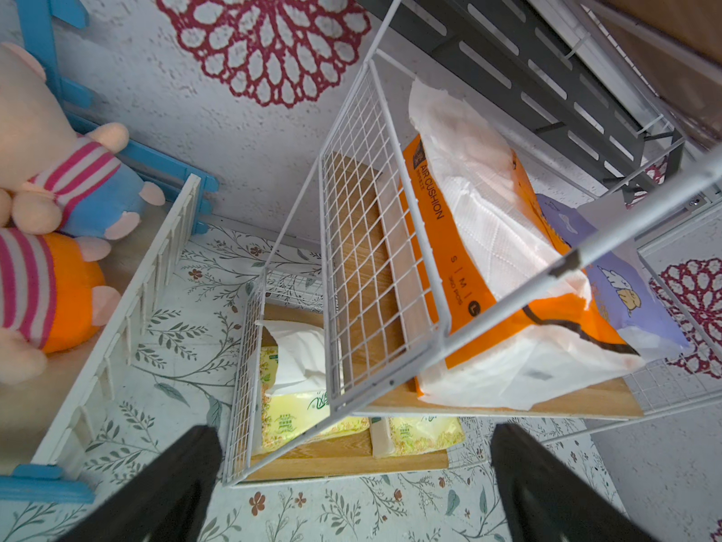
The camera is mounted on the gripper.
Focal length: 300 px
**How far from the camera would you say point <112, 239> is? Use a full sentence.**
From the lens, point <112, 239> is about 10.5 inches away.

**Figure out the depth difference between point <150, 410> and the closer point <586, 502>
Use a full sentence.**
From the viewpoint, point <150, 410> is farther than point <586, 502> by approximately 9.5 inches.

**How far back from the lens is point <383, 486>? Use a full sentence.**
The range from the camera to point <383, 486> is 14.6 inches.

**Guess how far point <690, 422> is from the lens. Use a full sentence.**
The z-distance from the camera to point <690, 422> is 22.8 inches.

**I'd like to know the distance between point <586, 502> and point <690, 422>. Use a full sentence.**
The distance of point <586, 502> from point <690, 422> is about 32.1 inches.

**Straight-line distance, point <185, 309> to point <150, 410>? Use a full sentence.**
The direct distance between point <185, 309> and point <150, 410> works out to 4.3 inches.

